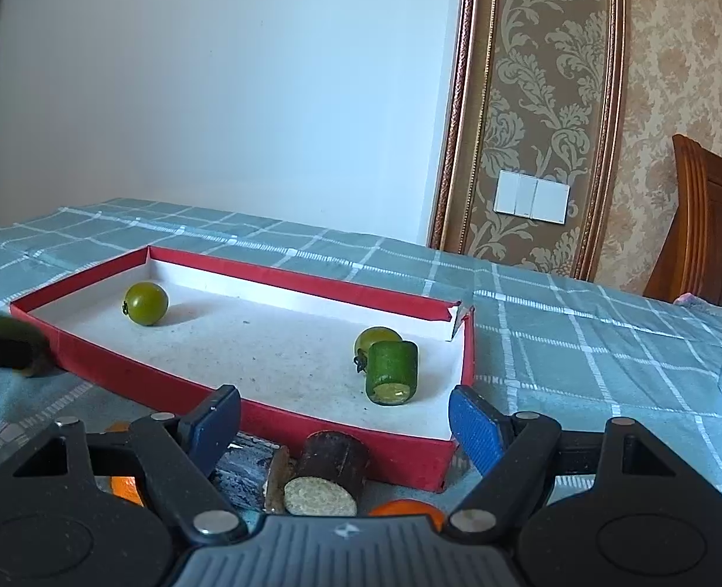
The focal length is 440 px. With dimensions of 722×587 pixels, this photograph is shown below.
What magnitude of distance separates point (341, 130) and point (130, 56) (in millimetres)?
542

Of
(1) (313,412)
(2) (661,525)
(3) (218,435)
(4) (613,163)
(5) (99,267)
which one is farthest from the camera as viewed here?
(4) (613,163)

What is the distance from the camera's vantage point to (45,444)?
0.068 metres

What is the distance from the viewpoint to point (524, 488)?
0.214ft

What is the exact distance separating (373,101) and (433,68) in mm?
152

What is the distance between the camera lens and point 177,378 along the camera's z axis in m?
0.211

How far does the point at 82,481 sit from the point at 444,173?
2.807 ft

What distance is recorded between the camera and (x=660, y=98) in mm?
842

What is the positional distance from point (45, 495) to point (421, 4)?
101.3 centimetres

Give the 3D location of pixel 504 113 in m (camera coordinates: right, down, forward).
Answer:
(0.297, -0.366, 0.810)

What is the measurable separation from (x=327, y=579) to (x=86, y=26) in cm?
120.5

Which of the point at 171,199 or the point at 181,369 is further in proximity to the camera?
the point at 171,199

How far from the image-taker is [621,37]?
751mm

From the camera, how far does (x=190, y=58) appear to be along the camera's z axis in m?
0.828

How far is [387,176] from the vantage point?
0.929m

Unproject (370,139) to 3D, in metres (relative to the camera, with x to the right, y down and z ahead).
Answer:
(0.022, -0.330, 0.903)

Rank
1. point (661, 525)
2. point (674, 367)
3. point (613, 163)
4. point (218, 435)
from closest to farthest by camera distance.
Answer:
point (661, 525)
point (218, 435)
point (674, 367)
point (613, 163)

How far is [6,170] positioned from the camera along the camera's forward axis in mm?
869

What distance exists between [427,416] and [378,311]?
12.8 centimetres

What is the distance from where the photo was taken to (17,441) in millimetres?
171

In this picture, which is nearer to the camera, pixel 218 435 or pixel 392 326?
pixel 218 435

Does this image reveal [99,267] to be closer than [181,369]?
No

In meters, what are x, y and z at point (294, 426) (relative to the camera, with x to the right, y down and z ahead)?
(-0.031, 0.063, 0.200)
